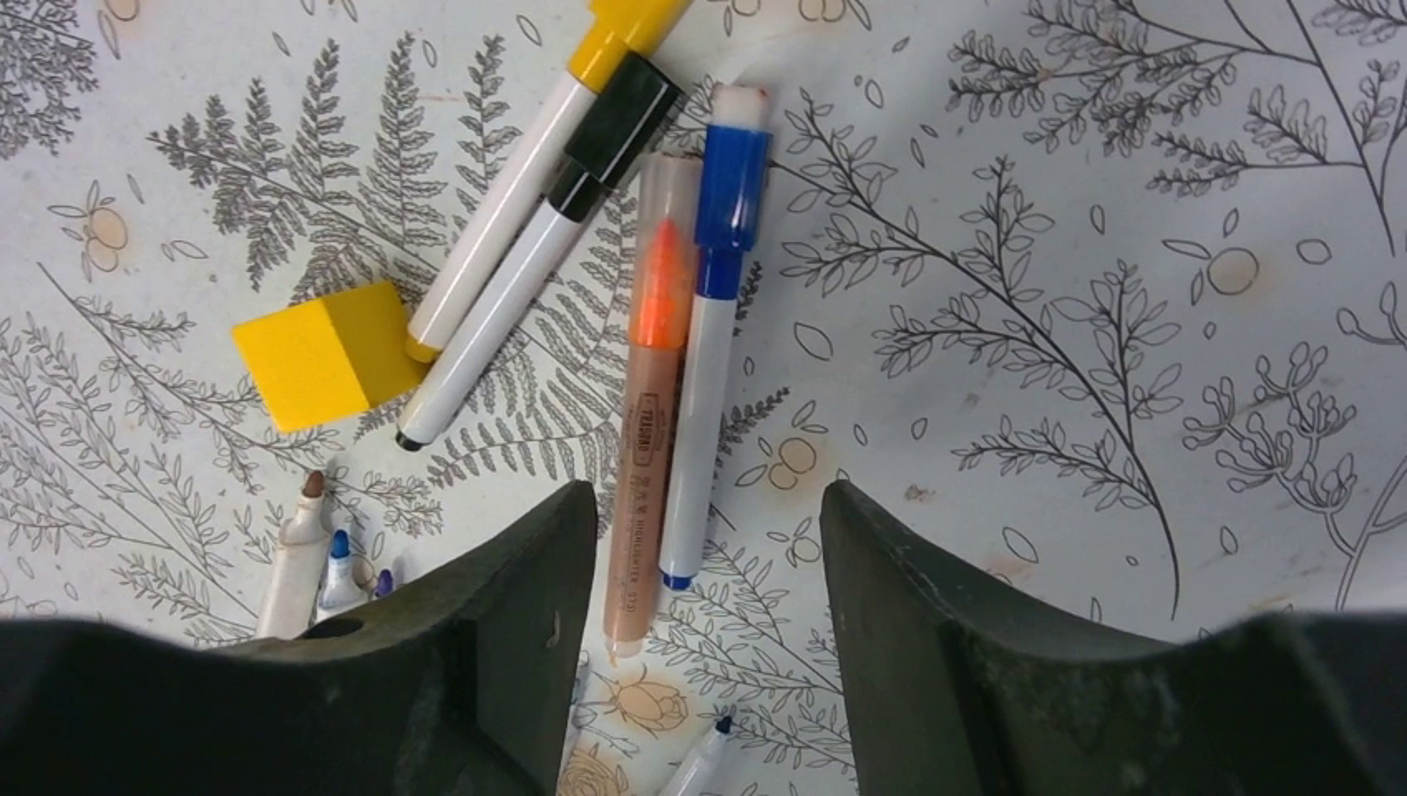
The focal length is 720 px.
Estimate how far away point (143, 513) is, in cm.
20.3
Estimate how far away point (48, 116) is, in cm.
16.9
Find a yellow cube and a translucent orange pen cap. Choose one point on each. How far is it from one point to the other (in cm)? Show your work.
Yellow cube: pixel (329, 364), depth ≈ 14.9 cm
Translucent orange pen cap: pixel (666, 252), depth ≈ 14.5 cm
Gap across the image ≈ 7.4 cm
Depth gap = 14.9 − 14.5 = 0.4 cm
Straight-line distance = √(gap across the image² + depth gap²) = √(7.4² + 0.4²) = 7.4 cm
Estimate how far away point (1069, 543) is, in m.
0.16
